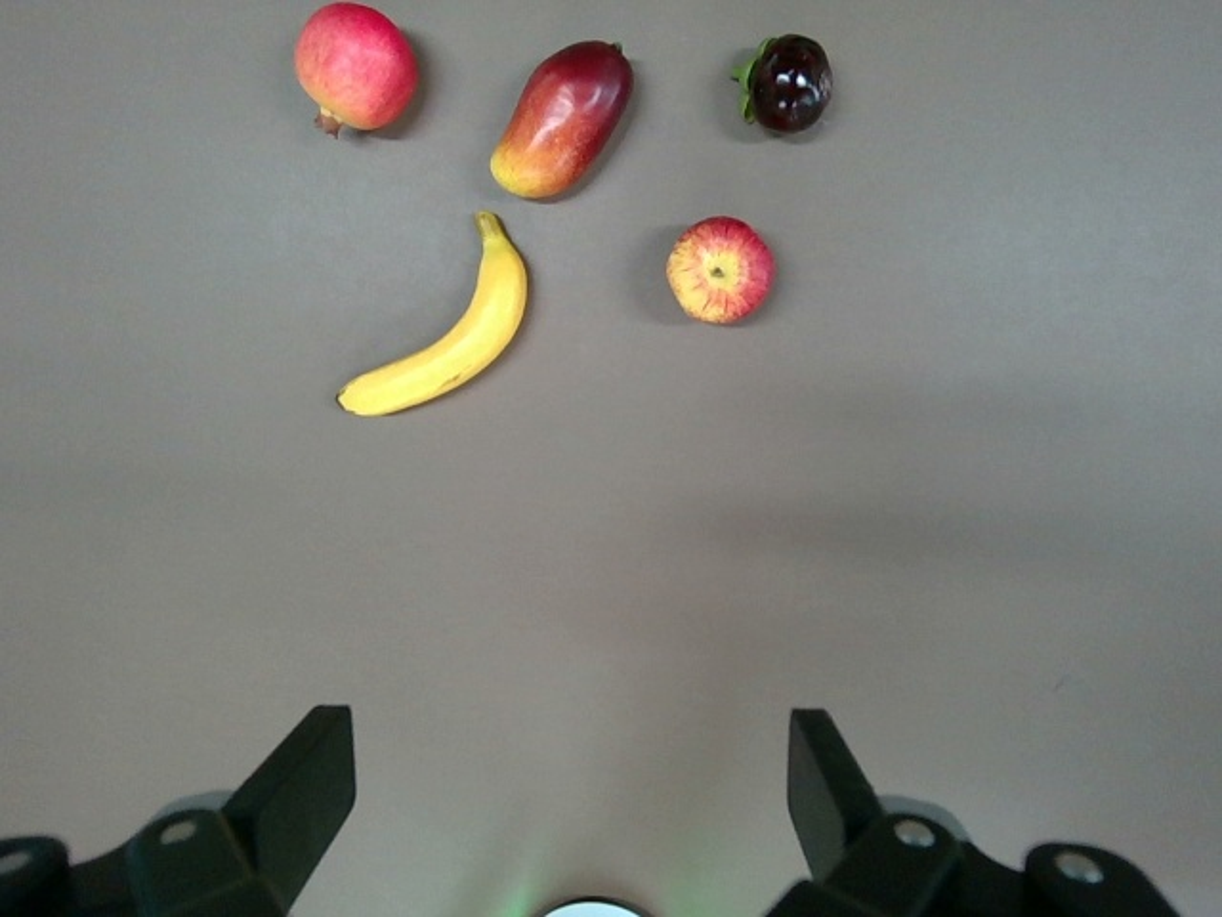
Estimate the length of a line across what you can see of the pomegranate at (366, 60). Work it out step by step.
True size ≈ 7.9 cm
Edge pixels: (303, 86), (409, 43)
Apparent size = √((409 − 303)² + (86 − 43)²) = 114 px
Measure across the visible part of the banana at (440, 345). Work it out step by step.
True size ≈ 16.1 cm
Edge pixels: (388, 414), (515, 249)
Apparent size = √((515 − 388)² + (414 − 249)²) = 208 px
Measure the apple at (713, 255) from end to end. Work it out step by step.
True size ≈ 7.3 cm
Edge pixels: (697, 222), (744, 316)
Apparent size = √((744 − 697)² + (316 − 222)²) = 105 px
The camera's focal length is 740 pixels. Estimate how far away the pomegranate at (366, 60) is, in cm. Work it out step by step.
Distance from the camera = focal length × true size ÷ apparent size = 740 × 7.9 ÷ 114 = 51.3 cm
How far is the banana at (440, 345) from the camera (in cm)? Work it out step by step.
Distance from the camera = focal length × true size ÷ apparent size = 740 × 16.1 ÷ 208 = 57.3 cm
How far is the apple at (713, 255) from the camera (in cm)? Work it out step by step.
Distance from the camera = focal length × true size ÷ apparent size = 740 × 7.3 ÷ 105 = 51.4 cm
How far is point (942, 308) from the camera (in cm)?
56.8
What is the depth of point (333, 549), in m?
0.642
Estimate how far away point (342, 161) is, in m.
0.571
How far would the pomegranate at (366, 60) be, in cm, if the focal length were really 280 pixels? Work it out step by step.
Distance from the camera = focal length × true size ÷ apparent size = 280 × 7.9 ÷ 114 = 19.4 cm
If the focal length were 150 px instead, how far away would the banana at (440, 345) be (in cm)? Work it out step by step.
Distance from the camera = focal length × true size ÷ apparent size = 150 × 16.1 ÷ 208 = 11.6 cm
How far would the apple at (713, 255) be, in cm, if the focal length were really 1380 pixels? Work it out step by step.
Distance from the camera = focal length × true size ÷ apparent size = 1380 × 7.3 ÷ 105 = 95.9 cm
